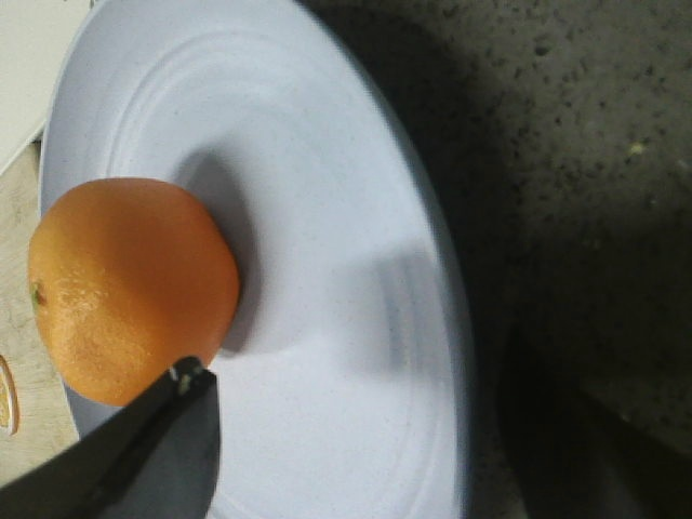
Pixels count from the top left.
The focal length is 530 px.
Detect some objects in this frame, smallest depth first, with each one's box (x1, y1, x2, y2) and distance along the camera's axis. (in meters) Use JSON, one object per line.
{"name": "orange fruit", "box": [28, 178, 239, 405], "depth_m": 0.152}
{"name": "white plate", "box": [40, 0, 473, 519], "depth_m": 0.163}

